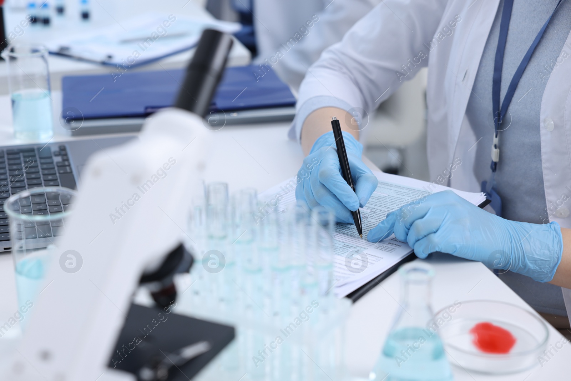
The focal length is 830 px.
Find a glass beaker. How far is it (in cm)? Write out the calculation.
Pixel: (35, 234)
Edge pixels: (21, 305), (44, 188)
Span in the image = √((44 - 21)² + (305 - 188)²) = 119 px
Physical span ≈ 11.1 cm
Distance from the camera = focal length · physical span / span in the image = 830 · 11.1 / 119 = 77.4 cm
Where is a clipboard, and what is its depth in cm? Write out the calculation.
Pixel: (389, 272)
Edge pixels: (349, 298), (490, 200)
Span in the image = √((490 - 349)² + (298 - 200)²) = 172 px
Physical span ≈ 17.8 cm
Distance from the camera = focal length · physical span / span in the image = 830 · 17.8 / 172 = 85.9 cm
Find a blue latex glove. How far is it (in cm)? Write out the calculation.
Pixel: (475, 235)
Edge pixels: (388, 216), (561, 254)
Span in the image = √((561 - 388)² + (254 - 216)²) = 177 px
Physical span ≈ 19.8 cm
Distance from the camera = focal length · physical span / span in the image = 830 · 19.8 / 177 = 92.8 cm
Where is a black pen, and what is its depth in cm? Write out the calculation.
Pixel: (346, 168)
Edge pixels: (333, 116), (362, 237)
Span in the image = √((362 - 333)² + (237 - 116)²) = 124 px
Physical span ≈ 14.9 cm
Distance from the camera = focal length · physical span / span in the image = 830 · 14.9 / 124 = 99.7 cm
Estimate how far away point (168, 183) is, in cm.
61.7
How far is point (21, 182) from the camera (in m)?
1.054
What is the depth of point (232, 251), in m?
0.699
